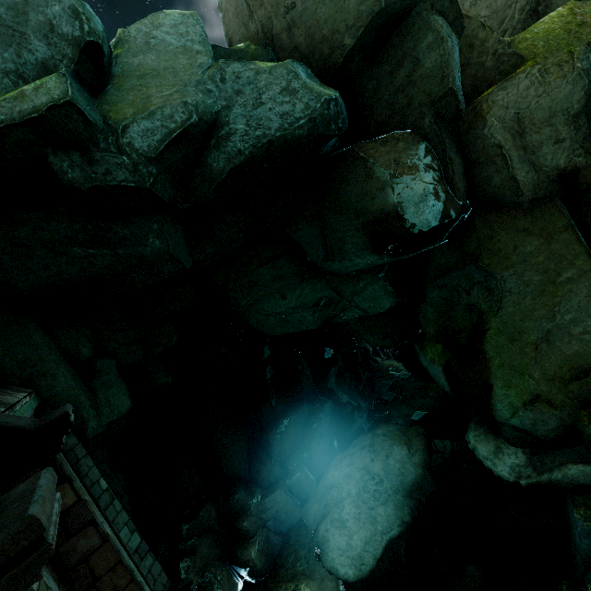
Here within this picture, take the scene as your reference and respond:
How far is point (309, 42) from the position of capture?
6.71m

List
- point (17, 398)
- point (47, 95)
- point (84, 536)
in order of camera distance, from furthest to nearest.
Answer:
point (17, 398)
point (47, 95)
point (84, 536)

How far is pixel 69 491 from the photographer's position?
3727 mm

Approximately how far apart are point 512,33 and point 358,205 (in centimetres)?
846

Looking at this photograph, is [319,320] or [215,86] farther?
[319,320]

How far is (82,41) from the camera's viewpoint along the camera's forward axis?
508 cm

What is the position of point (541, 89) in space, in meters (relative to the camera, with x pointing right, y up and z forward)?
(5.75, 4.82, 6.90)

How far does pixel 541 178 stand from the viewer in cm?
746

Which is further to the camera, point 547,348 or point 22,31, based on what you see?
point 547,348

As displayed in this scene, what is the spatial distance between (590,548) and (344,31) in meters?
12.0

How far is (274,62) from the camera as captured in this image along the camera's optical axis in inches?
278

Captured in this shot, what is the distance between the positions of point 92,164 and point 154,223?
1497mm

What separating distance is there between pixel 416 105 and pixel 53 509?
904cm

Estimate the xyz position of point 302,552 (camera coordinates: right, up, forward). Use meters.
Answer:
(0.37, -13.73, 15.78)

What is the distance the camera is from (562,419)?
6762 millimetres

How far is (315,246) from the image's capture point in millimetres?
9758

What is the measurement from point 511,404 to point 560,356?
1606 mm

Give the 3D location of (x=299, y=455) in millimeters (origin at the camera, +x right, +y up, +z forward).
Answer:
(275, -10615, 19578)

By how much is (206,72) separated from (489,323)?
9.03m

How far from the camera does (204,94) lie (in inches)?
239

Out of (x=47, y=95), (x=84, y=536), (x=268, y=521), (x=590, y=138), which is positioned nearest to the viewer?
(x=84, y=536)

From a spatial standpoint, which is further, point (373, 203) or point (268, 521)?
point (268, 521)

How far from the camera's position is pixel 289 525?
1734 cm
